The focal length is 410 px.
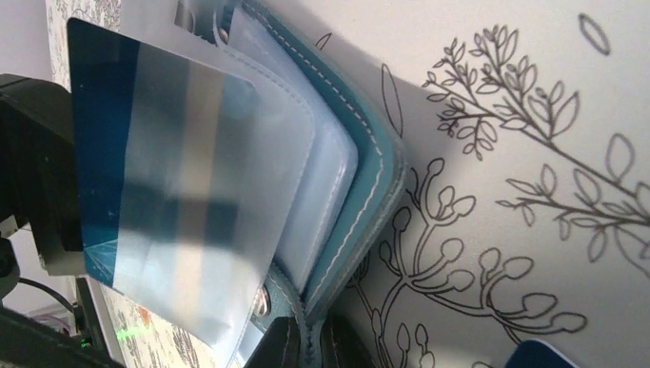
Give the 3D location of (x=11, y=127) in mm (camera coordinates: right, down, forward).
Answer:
(-94, -17, 118)

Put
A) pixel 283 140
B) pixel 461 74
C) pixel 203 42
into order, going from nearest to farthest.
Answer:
1. pixel 461 74
2. pixel 283 140
3. pixel 203 42

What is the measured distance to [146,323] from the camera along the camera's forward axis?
0.26 metres

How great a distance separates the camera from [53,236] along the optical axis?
13.2cm

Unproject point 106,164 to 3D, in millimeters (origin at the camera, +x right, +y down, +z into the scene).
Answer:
(-58, -5, 106)

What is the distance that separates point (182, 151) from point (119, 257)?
44 mm

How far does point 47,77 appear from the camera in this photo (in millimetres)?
520

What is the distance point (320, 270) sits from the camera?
8.8 cm

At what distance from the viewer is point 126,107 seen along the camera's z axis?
0.10 metres

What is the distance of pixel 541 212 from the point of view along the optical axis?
57 mm

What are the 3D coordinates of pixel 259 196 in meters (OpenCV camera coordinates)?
(-0.015, 0.003, 0.094)

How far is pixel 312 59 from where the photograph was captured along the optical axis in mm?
88

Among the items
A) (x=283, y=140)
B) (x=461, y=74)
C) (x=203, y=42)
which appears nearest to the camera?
(x=461, y=74)

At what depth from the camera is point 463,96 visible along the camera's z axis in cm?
6.4

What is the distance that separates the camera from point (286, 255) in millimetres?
93

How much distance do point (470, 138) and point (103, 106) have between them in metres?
0.09

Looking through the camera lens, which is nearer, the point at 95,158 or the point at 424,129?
the point at 424,129

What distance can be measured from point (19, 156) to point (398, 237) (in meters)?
0.12

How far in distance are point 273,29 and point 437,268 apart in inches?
2.54

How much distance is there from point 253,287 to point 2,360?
5.2cm

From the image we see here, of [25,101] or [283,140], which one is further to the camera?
[25,101]

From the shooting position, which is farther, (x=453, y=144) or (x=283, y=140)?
(x=283, y=140)

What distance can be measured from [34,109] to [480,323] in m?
0.13
